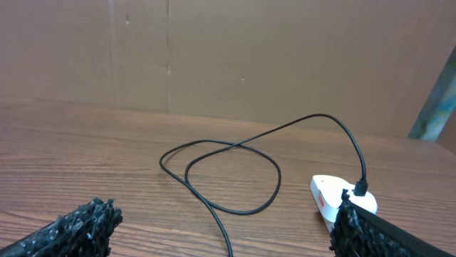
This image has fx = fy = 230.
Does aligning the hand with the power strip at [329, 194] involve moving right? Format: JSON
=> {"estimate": true}
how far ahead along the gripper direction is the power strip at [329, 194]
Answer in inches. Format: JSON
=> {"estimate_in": 6.8}
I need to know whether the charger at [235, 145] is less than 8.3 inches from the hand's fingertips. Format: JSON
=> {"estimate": false}
